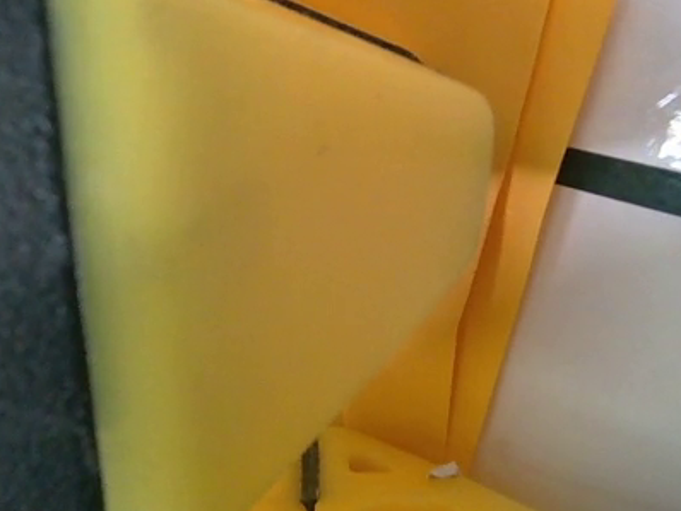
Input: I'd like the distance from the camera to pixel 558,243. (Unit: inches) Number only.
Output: 2.8
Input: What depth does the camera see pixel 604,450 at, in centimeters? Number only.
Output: 7.3
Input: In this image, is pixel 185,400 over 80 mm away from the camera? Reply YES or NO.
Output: NO.
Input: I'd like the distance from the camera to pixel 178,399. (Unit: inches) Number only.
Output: 1.4
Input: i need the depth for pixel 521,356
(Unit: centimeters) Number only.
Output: 7.7
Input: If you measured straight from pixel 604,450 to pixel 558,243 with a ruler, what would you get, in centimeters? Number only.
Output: 2.2
